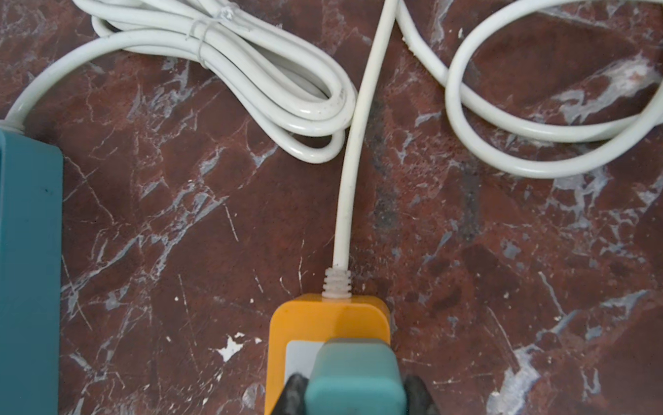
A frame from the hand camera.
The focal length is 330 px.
Q: Give me the range from the camera to the teal plug located at (352, 394).
[A] 1.6 inches
[B] 3.2 inches
A: [B] 3.2 inches
Q: Measure the straight-line distance from the teal plug located at (352, 394) to pixel (178, 269).
[A] 2.5 inches
[B] 23.4 inches
[C] 5.3 inches
[D] 11.1 inches
A: [C] 5.3 inches
Q: Pixel (601, 185) is how far from pixel (429, 252)?
[A] 1.4 inches
[B] 5.4 inches
[C] 2.2 inches
[D] 3.5 inches
A: [D] 3.5 inches
Q: Which is the more distant of pixel (75, 397) and pixel (601, 185)?
[A] pixel (75, 397)
[B] pixel (601, 185)
A: [A] pixel (75, 397)
Q: is pixel (314, 152) closer than 9.9 inches to the camera
[A] No
[B] Yes
A: [B] Yes
Q: What is the distance between the camera and pixel (178, 269)?
[A] 4.4 inches
[B] 19.4 inches
[C] 7.2 inches
[D] 11.8 inches
A: [C] 7.2 inches
Q: Depth of pixel (409, 339) from the viewer?
[A] 3.7 inches
[B] 6.2 inches
A: [B] 6.2 inches
